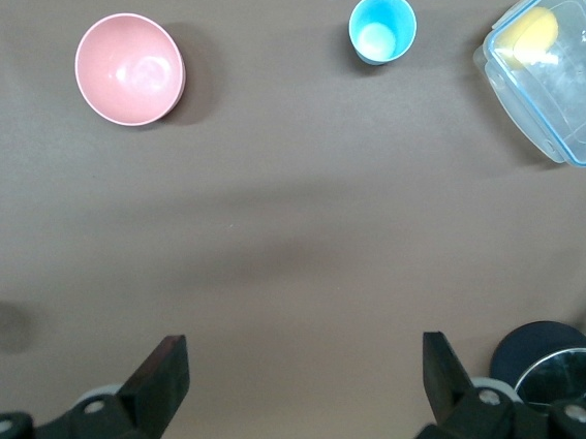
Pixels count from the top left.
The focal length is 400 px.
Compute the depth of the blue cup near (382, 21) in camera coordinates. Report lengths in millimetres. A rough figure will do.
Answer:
513 millimetres, roughly.
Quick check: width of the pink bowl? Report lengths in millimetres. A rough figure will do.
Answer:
132 millimetres or so.
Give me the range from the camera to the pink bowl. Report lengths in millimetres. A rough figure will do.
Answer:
Approximately 523 millimetres.
